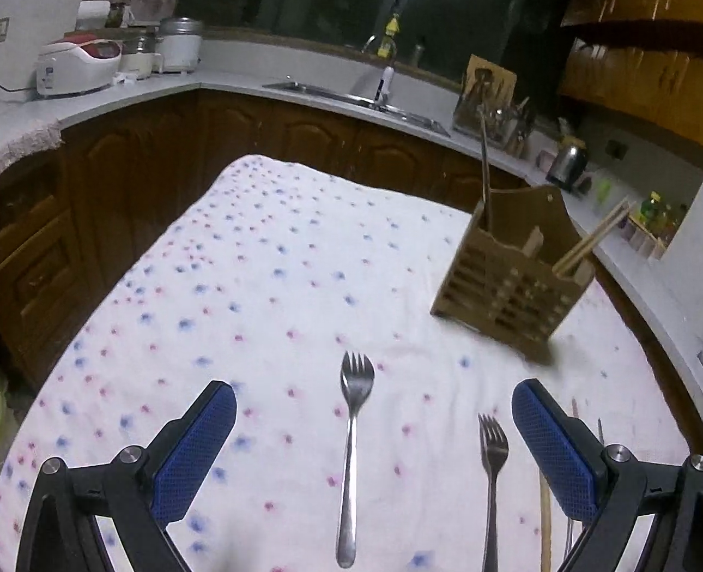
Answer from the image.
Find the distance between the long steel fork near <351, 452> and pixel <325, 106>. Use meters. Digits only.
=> 1.183
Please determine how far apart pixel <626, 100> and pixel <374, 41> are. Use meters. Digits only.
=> 1.272
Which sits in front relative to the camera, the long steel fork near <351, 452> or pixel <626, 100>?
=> long steel fork near <351, 452>
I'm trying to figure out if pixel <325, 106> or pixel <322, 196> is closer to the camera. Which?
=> pixel <322, 196>
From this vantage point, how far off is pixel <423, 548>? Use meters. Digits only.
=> 0.195
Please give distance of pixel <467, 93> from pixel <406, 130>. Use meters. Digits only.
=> 0.563
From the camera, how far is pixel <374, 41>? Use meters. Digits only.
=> 1.464
